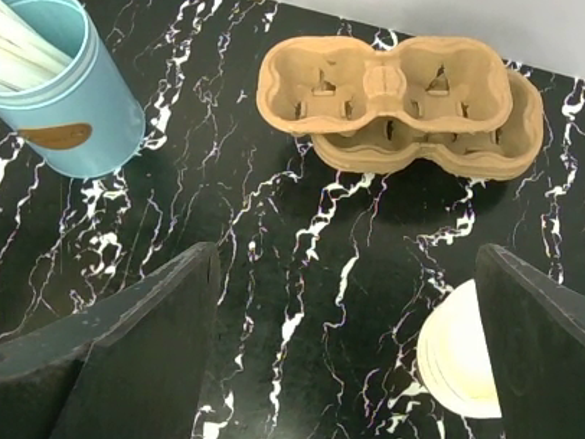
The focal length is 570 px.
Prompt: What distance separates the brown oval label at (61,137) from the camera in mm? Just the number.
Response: 471

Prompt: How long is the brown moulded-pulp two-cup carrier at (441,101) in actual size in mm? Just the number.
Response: 263

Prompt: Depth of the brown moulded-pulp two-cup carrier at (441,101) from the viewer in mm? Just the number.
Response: 524

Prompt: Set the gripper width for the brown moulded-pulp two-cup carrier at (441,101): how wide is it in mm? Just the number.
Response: 115

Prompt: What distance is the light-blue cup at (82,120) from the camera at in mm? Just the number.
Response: 468

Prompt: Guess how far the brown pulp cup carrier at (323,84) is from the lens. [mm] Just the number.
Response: 527

